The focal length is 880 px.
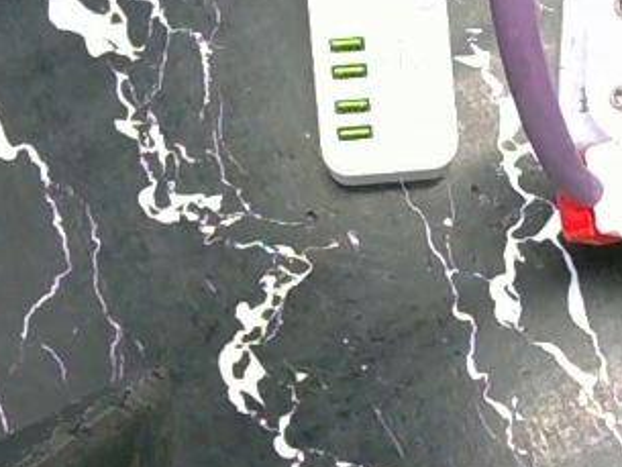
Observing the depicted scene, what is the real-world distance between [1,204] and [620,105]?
25.0 centimetres

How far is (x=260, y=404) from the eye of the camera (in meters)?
0.346

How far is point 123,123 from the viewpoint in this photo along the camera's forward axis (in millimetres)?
355

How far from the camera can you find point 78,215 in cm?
35.5

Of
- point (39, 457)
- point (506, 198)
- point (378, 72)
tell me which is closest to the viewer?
point (39, 457)

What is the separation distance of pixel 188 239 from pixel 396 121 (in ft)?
0.311

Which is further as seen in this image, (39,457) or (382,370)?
(382,370)

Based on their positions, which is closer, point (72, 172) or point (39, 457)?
point (39, 457)

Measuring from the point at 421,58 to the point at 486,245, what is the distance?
77 mm

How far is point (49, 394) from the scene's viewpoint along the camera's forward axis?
353 millimetres

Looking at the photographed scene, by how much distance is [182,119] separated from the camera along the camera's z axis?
0.353 metres

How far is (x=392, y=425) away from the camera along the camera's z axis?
1.120 ft

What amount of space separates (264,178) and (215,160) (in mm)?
20

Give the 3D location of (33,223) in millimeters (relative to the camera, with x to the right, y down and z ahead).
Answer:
(-104, -3, 356)

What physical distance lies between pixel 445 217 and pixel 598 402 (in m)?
0.095

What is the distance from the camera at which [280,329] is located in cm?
34.7

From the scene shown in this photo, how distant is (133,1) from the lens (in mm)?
356

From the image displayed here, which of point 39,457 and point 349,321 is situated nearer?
point 39,457

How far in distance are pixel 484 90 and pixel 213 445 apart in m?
0.174

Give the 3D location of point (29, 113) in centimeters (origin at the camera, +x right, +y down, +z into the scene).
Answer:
(-10.5, -4.5, 35.8)

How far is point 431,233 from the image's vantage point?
1.124 ft

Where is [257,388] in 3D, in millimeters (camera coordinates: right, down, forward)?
(-19, 60, 347)

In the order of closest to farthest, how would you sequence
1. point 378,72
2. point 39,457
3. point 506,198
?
point 39,457
point 378,72
point 506,198
